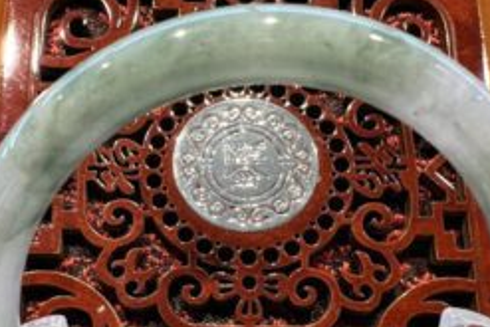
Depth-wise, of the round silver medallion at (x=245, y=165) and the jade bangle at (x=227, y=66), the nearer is the jade bangle.
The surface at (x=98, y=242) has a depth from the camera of 20 cm.
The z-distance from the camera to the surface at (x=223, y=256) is 21 cm.
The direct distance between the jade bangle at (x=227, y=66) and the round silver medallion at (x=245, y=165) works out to 5 cm.
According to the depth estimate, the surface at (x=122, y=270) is 20 cm from the camera.
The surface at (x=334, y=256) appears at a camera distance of 21 cm.
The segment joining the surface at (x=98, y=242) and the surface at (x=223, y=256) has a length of 2 cm.
